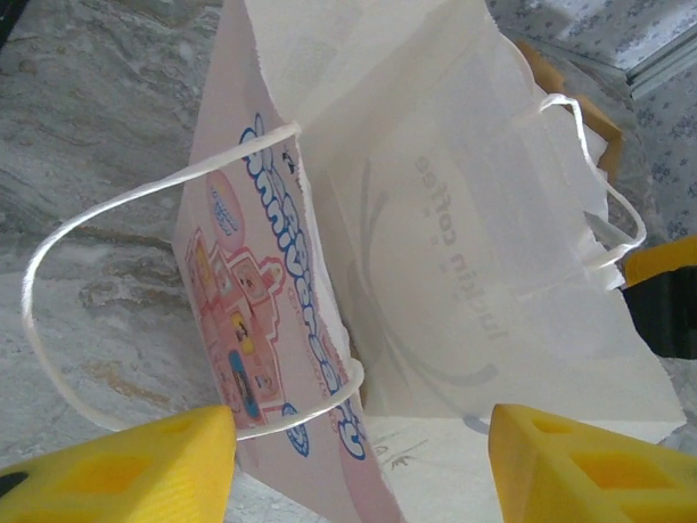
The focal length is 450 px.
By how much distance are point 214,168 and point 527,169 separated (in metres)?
0.14

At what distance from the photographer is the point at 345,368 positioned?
124 mm

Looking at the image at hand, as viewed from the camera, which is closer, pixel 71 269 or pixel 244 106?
pixel 244 106

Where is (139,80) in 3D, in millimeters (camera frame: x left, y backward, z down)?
(203, -435, -176)

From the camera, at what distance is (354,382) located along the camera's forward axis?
121 mm

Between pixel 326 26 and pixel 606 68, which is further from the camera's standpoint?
pixel 606 68

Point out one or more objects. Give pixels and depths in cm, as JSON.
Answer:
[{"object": "open white bag", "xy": [464, 240], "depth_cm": 24.1}]

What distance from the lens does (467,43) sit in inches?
7.95

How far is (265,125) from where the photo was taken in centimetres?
15.0

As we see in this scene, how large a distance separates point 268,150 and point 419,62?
0.350 ft

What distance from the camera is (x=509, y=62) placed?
0.19 meters

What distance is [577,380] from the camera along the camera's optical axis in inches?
8.16

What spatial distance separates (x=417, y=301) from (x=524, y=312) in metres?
0.08

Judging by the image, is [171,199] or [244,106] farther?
[171,199]

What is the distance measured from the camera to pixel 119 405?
13.89 inches

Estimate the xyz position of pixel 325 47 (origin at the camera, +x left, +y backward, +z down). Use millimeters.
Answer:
(11, -204, -98)

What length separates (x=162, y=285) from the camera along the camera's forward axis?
15.40 inches

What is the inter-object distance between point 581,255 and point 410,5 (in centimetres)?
13.1
